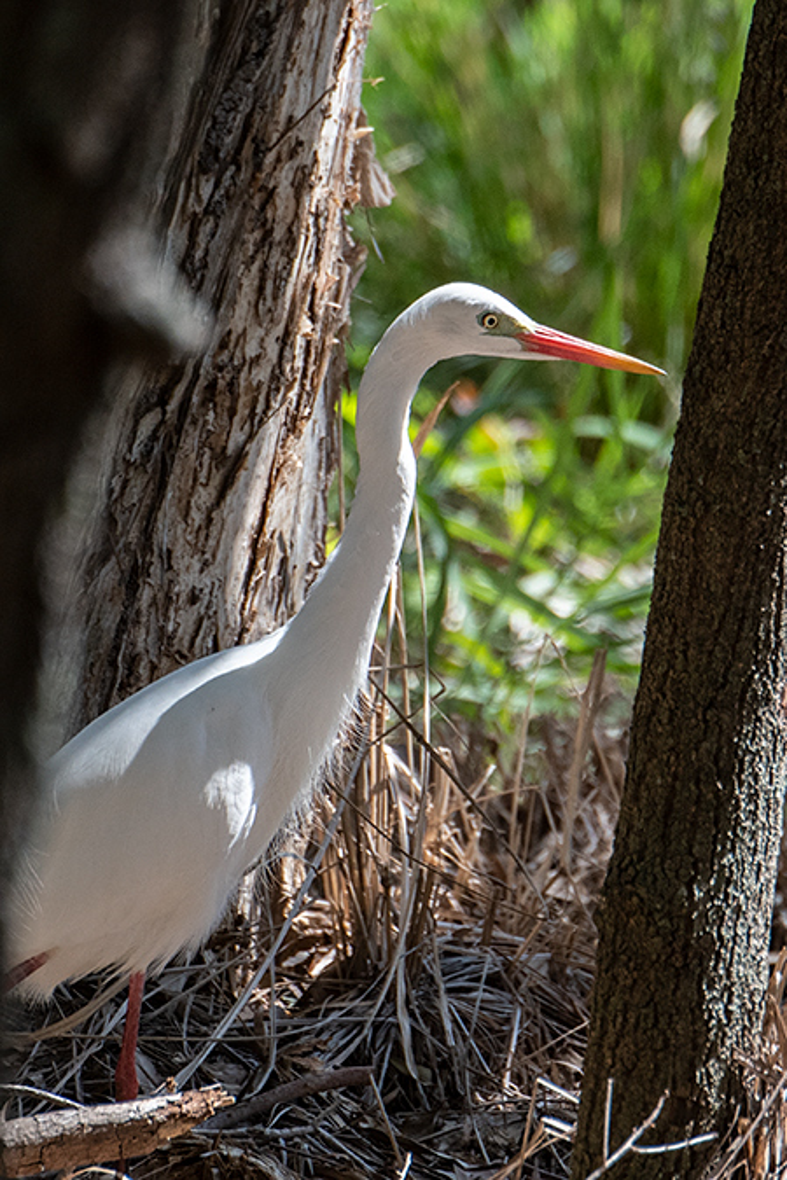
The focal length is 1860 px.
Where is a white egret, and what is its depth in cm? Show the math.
Position in the image: (243, 710)
Edges: (48, 990), (509, 305)
Apparent size = sqrt((509 - 48)^2 + (990 - 305)^2) = 826 px
Actual size: about 39.3 cm
Distance from the camera = focal length * actual size / apparent size = 1860 * 39.3 / 826 = 88.5 cm
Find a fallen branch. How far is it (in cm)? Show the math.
Position in the image: (291, 1095)
Edges: (205, 1128), (371, 1067)
Apparent size = sqrt((371 - 205)^2 + (1128 - 1067)^2) = 177 px
Actual size: about 8.6 cm
Distance from the camera = focal length * actual size / apparent size = 1860 * 8.6 / 177 = 90.4 cm
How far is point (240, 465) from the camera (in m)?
0.965
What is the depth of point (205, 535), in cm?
96.8
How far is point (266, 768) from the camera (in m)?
0.913
